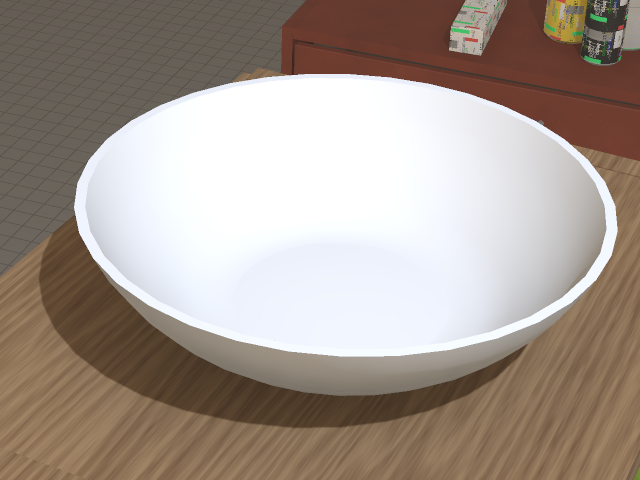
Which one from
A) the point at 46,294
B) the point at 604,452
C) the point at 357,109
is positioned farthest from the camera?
the point at 357,109

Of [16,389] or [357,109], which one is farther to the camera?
[357,109]

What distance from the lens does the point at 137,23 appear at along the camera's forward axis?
3.37m

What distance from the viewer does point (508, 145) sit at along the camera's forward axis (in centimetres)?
47.3

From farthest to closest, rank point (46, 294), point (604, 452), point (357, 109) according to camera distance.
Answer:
point (357, 109)
point (46, 294)
point (604, 452)

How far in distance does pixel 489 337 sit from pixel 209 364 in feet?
0.30

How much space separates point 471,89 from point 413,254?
5.081 ft

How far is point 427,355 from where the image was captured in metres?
0.37

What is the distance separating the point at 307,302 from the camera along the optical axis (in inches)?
17.63

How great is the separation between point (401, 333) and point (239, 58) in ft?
9.30

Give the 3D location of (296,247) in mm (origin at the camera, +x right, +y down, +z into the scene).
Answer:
(-7, 2, 472)

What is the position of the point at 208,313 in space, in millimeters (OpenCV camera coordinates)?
(-32, 21, 441)

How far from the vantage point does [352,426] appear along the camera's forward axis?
1.336 feet

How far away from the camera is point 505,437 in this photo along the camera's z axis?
406 millimetres

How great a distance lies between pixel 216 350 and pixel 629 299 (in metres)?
0.14

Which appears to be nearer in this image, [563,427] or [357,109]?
[563,427]

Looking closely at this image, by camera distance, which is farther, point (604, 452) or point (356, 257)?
point (356, 257)

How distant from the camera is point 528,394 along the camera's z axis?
1.382 ft

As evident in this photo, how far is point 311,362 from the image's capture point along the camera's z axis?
370mm

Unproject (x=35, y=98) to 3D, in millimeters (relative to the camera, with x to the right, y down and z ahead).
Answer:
(-565, -281, 3053)

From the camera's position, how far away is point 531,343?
441mm

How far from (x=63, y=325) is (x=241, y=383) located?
0.06 meters

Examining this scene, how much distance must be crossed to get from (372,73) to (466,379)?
163.2 cm
